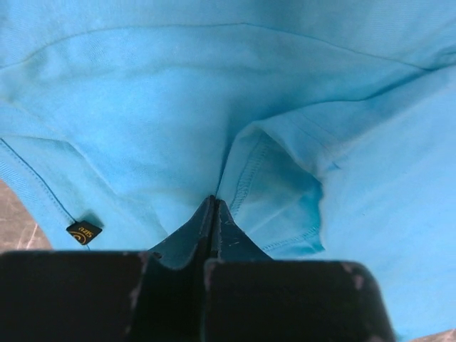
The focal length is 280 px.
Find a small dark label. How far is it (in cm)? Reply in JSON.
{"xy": [84, 231], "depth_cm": 16.7}
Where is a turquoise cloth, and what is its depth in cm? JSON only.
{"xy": [308, 110], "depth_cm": 13.1}
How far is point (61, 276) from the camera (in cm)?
3.2
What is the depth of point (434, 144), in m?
0.155
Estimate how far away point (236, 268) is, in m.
0.033
